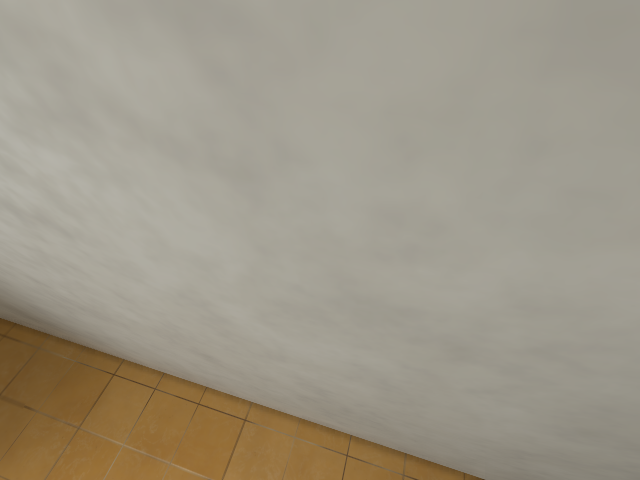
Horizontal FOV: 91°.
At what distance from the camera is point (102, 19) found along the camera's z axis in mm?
280

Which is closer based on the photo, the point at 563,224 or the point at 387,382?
the point at 563,224

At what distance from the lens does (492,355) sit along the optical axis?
0.557 meters

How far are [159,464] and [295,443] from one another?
2.397ft

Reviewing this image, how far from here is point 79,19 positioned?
0.940 ft

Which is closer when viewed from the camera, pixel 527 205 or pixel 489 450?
pixel 527 205

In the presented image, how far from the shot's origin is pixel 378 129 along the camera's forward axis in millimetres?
286

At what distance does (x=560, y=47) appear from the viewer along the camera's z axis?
0.205 metres

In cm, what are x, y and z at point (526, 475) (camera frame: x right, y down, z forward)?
(82.2, 93.7, 125.4)

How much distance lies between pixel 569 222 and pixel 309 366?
798 millimetres

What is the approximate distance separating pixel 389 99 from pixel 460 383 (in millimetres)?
670

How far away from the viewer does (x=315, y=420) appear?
1.722m

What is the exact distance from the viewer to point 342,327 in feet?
2.134

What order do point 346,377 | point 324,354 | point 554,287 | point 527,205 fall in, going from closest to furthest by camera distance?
1. point 527,205
2. point 554,287
3. point 324,354
4. point 346,377

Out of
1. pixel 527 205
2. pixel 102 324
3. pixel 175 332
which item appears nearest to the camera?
pixel 527 205

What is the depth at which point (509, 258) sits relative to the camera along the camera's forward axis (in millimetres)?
363

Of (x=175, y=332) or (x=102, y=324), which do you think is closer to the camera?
(x=175, y=332)

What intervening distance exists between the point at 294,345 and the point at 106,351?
1.787 meters

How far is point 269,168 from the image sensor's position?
0.362m

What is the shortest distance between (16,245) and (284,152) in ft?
3.088

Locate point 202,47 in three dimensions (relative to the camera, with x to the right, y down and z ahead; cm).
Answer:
(-10.2, -16.7, 27.4)

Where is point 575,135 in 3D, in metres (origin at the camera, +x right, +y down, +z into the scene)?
(0.197, -0.080, 0.242)

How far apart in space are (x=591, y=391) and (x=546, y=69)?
60.5 centimetres
